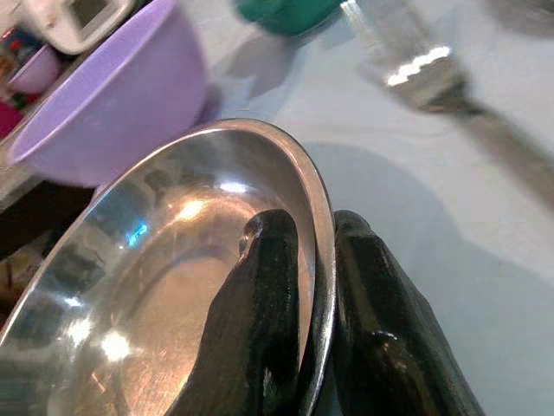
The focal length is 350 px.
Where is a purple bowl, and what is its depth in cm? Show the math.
Location: (39, 73)
Endpoints: (20, 92), (56, 56)
Size in the image = sqrt((56 - 20)^2 + (92 - 56)^2) = 51 px
Actual size ≈ 13.1 cm
Depth = focal length * actual size / size in the image = 350 * 13.1 / 51 = 89.9 cm
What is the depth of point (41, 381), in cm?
15.9
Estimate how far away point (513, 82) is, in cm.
11.4
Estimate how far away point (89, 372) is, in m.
0.160
